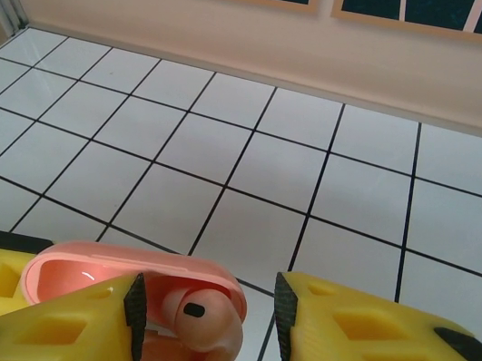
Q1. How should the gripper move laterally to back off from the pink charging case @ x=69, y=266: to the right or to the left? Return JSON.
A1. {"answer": "right"}

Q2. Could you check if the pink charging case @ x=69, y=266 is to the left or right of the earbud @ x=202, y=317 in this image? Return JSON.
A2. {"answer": "left"}

